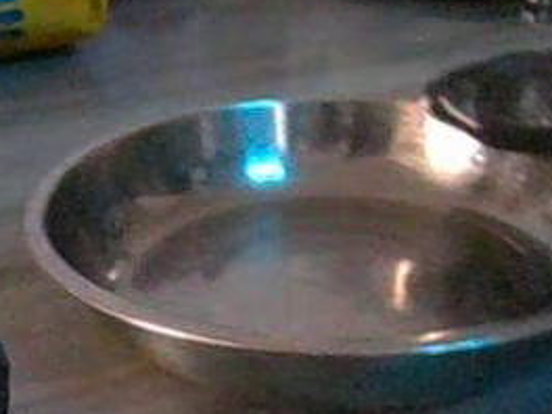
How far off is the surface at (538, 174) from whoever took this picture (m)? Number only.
0.248
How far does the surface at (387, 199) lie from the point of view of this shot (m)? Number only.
0.273
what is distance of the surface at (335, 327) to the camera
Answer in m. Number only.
0.213
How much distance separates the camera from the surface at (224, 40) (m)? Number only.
0.467
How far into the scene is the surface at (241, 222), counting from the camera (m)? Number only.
0.263
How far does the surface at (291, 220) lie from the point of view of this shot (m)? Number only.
0.264
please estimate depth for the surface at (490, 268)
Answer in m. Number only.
0.236
